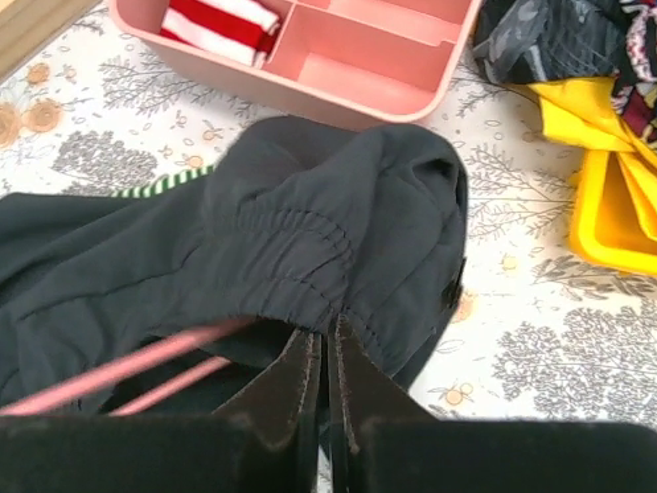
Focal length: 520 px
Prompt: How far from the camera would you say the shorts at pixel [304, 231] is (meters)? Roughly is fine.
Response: around 0.16 meters

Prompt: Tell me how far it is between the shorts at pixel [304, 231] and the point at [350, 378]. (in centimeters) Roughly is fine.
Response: around 7 centimeters

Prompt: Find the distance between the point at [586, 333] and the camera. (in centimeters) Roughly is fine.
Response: around 37 centimeters

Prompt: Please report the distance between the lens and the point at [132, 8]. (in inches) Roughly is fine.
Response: around 14 inches

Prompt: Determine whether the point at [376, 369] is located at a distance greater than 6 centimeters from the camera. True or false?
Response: true

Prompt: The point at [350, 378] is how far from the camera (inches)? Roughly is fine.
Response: around 4 inches

